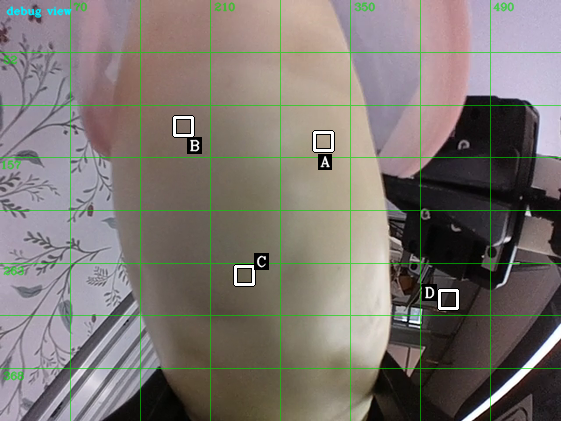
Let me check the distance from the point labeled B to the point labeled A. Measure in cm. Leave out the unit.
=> 3.0
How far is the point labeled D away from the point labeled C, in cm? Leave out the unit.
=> 518.7
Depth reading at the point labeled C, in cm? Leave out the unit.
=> 6.3
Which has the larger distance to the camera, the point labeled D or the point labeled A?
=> point labeled D
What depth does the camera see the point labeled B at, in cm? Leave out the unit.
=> 6.0
